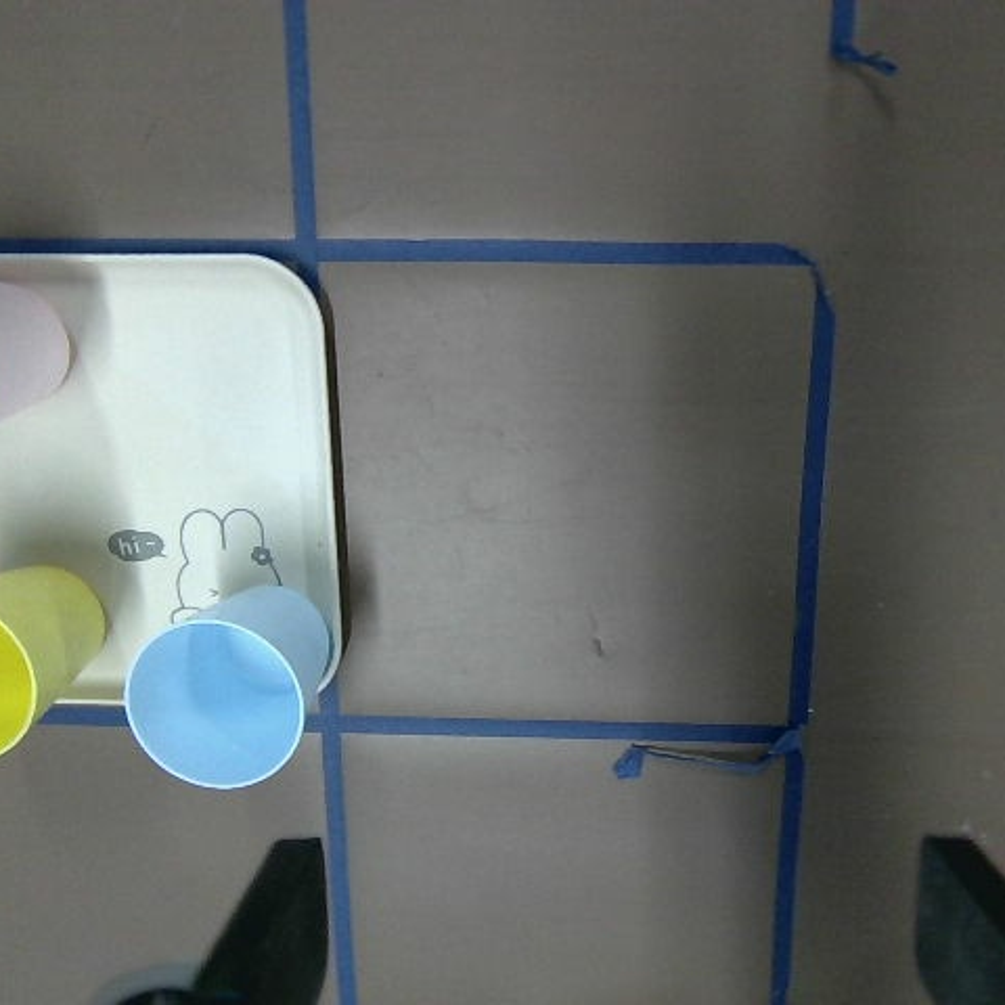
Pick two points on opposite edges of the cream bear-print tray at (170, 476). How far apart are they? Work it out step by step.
Physical size ≈ 22.1 cm
Edge pixels: (112, 256), (112, 702)
Apparent size = 702 - 256 = 446 px
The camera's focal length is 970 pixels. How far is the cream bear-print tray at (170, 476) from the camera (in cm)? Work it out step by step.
Depth = focal length × physical size / apparent size = 970 × 22.1 / 446 = 48.1 cm
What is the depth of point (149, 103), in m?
0.431
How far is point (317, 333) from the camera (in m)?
0.450
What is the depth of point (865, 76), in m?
0.421
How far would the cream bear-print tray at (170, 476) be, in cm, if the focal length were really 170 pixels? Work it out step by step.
Depth = focal length × physical size / apparent size = 170 × 22.1 / 446 = 8.4 cm
